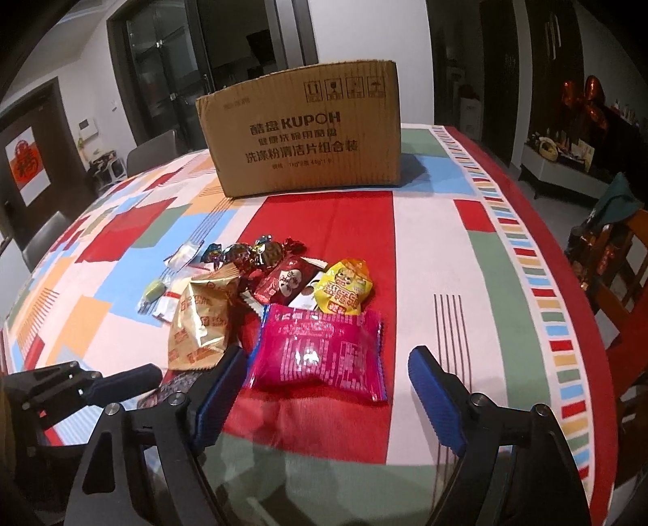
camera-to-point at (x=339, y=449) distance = 10.8 centimeters
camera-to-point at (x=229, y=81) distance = 268.6 centimeters
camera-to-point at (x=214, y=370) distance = 9.0 centimeters
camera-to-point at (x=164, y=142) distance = 71.1 centimeters
